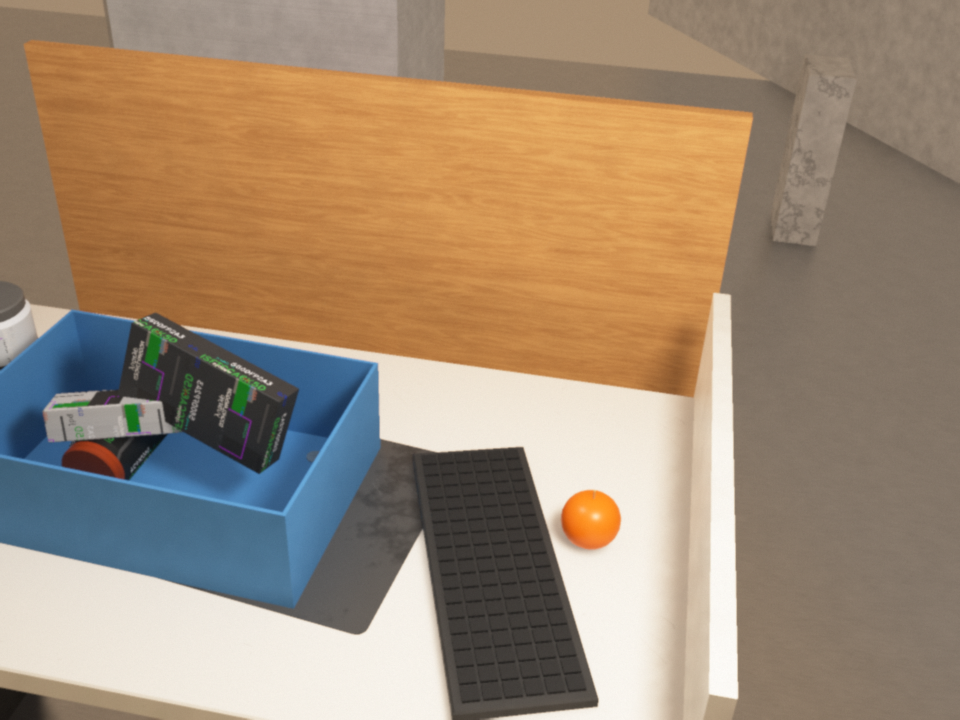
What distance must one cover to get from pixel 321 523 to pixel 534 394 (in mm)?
375

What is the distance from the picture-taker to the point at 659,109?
4.182 ft

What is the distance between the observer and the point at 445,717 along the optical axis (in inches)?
34.95

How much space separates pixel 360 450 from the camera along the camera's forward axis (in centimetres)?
111.7

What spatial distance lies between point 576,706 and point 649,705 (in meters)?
0.067

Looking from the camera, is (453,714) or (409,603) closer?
(453,714)

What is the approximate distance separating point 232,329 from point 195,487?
20.24 inches

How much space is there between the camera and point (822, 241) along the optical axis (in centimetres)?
363.3

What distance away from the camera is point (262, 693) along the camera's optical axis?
902 mm

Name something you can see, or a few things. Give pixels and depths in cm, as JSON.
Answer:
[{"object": "keyboard", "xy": [498, 588], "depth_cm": 99.3}]

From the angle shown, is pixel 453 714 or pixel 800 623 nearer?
pixel 453 714

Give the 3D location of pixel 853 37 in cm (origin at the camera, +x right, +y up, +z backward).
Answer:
(166.3, 143.6, -453.0)

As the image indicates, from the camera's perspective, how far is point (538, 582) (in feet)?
3.300

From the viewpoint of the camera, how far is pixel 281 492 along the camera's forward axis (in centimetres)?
111.9

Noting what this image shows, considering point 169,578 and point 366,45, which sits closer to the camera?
point 169,578

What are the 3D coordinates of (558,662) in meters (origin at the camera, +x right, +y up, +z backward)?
(0.071, -0.275, -0.924)

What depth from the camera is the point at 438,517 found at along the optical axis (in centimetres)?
107.4

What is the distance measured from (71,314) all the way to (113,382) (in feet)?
0.325
